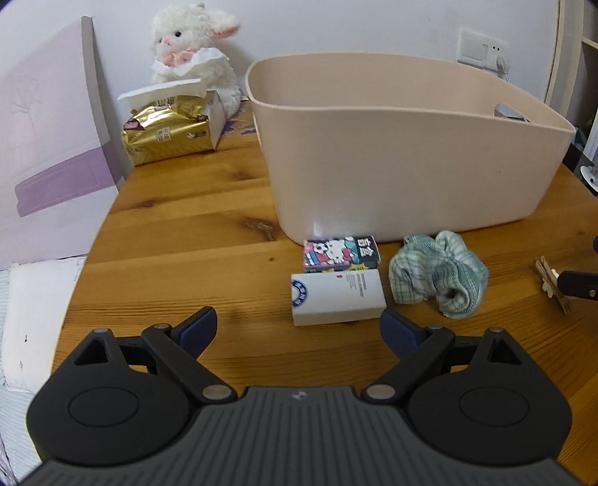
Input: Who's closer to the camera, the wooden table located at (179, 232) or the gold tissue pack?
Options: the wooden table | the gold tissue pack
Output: the wooden table
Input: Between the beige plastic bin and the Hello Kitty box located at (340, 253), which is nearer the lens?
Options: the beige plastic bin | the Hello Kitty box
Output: the beige plastic bin
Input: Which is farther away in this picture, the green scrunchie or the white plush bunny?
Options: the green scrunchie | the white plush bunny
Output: the white plush bunny
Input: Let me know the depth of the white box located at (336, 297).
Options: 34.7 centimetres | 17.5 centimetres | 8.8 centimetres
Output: 17.5 centimetres
